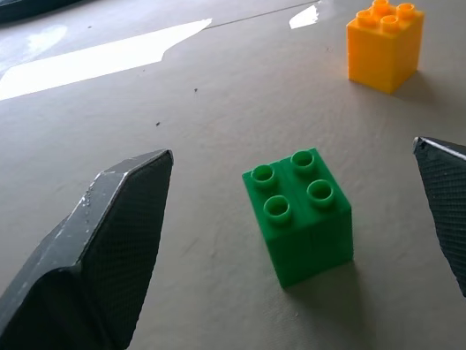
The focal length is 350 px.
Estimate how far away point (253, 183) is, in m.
0.12
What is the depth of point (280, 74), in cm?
22.4
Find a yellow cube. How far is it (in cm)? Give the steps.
Location: (385, 31)
Opposite edges: (376, 88), (388, 1)
Size in the image = sqrt((388 - 376)**2 + (88 - 1)**2) = 88 px
Physical size ~ 4.6 cm
Distance = focal length * physical size / size in the image = 350 * 4.6 / 88 = 18.3 cm
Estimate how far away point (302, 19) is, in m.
0.28
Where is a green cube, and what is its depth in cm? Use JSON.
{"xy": [301, 206], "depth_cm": 11.0}
